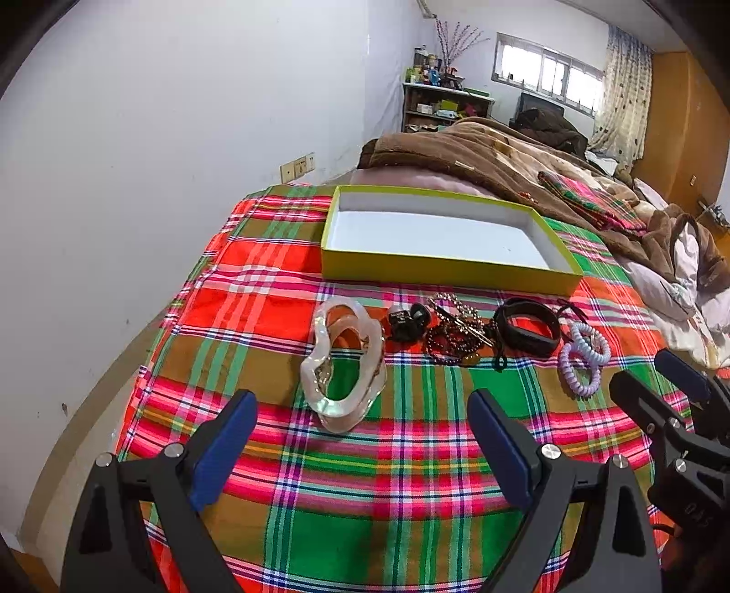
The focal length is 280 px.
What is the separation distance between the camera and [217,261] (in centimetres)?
26.9

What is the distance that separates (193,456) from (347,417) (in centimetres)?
9.1

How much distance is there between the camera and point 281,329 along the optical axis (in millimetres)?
213

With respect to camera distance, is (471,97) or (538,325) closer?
(538,325)

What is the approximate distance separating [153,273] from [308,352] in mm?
808

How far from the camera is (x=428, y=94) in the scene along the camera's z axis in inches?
69.44

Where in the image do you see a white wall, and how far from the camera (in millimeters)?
(160, 160), 566 millimeters

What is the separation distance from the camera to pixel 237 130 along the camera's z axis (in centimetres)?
76.4

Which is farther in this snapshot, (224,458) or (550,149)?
(550,149)

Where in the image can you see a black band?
(527,326)

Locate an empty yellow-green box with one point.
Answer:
[447,269]

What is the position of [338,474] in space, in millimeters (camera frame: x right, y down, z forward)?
(-13, 92, 144)

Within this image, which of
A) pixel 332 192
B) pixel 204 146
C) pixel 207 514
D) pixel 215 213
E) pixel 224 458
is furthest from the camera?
pixel 215 213

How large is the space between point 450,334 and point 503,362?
4.9 cm

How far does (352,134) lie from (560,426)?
5.651 feet

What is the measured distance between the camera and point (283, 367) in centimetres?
19.2

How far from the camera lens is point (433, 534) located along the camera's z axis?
11.8 centimetres

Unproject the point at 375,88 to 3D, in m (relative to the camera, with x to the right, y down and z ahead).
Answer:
(0.097, -1.471, 1.391)

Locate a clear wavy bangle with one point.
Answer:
(345, 365)

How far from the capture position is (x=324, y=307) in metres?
0.190

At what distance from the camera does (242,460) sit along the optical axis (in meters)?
0.144
